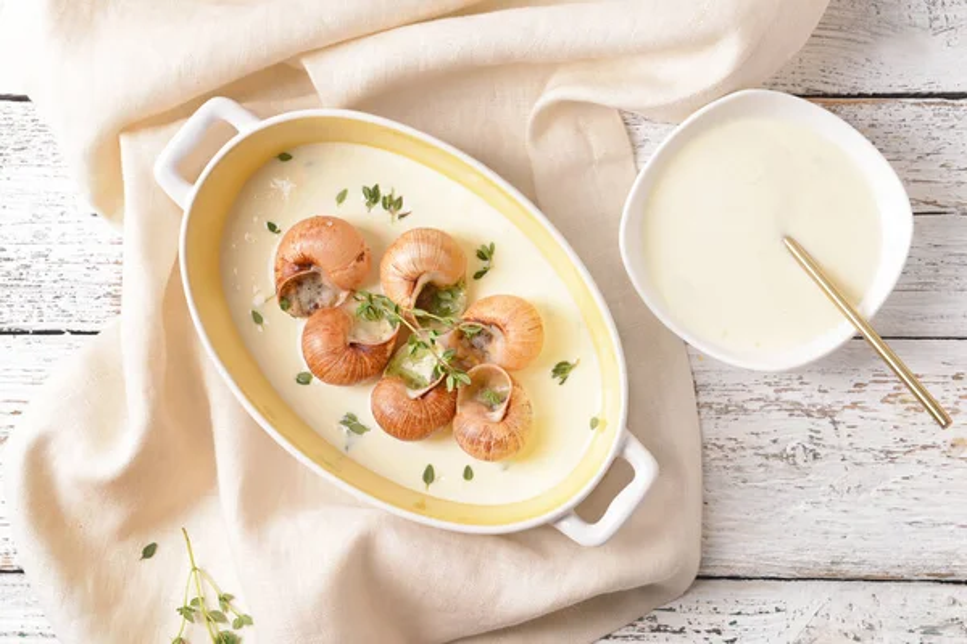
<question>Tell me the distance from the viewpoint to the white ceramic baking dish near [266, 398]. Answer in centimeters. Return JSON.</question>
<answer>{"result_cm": 59.2}</answer>
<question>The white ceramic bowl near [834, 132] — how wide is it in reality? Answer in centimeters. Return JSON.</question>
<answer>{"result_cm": 10.7}</answer>
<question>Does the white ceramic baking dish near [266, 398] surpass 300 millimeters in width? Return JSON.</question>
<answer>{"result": false}</answer>
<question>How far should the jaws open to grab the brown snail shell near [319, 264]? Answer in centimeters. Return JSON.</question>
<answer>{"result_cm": 3.3}</answer>
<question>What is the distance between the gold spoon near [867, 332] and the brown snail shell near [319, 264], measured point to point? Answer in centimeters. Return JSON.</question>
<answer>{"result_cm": 20.4}</answer>
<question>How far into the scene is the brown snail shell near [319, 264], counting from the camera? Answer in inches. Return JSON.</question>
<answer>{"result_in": 22.6}</answer>
